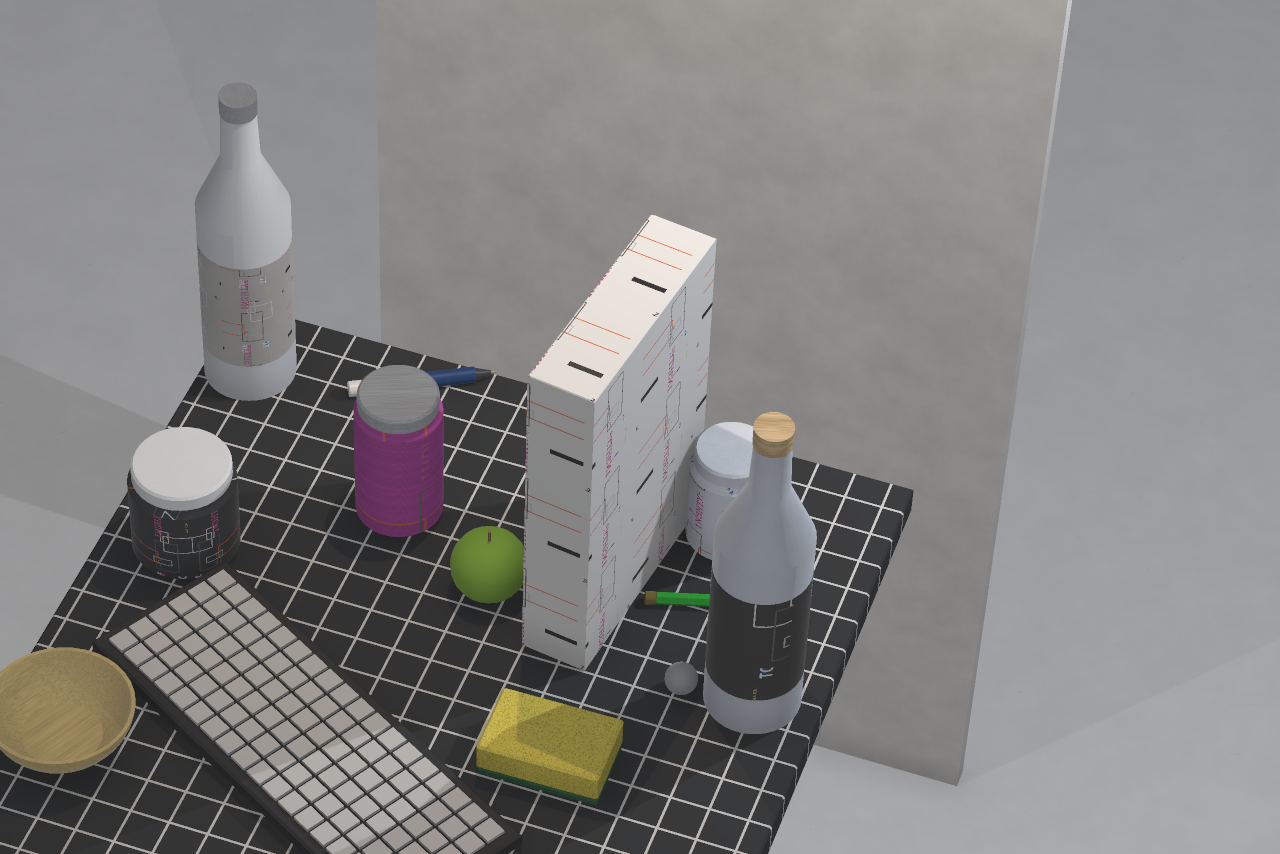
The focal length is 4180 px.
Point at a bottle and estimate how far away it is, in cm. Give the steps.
Position in the image: (760, 592)
Opposite edges: (712, 568), (812, 577)
Apparent span = sqrt((812 - 712)^2 + (577 - 568)^2) = 100 px
Real span ≈ 7.5 cm
Depth = focal length * real span / apparent span = 4180 * 7.5 / 100 = 313.5 cm
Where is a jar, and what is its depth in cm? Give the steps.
Position in the image: (183, 503)
Opposite edges: (179, 427), (187, 578)
Apparent span = sqrt((187 - 179)^2 + (578 - 427)^2) = 151 px
Real span ≈ 11.8 cm
Depth = focal length * real span / apparent span = 4180 * 11.8 / 151 = 326.6 cm
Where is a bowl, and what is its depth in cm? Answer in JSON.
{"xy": [63, 709], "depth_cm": 318.8}
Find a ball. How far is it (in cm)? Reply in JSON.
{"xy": [681, 678], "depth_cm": 320.6}
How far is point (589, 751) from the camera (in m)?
3.14
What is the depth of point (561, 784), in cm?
314.1
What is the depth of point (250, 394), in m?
3.42
